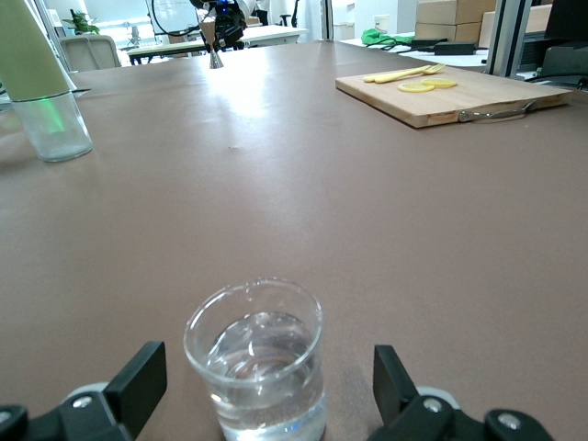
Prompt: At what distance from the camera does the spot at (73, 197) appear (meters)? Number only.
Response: 0.377

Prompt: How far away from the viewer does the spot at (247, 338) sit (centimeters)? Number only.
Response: 15.4

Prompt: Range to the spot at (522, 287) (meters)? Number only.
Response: 0.205

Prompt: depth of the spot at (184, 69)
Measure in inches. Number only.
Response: 48.4

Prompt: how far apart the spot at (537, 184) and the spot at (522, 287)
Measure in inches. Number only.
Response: 5.8

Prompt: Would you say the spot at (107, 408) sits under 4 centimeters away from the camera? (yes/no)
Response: no

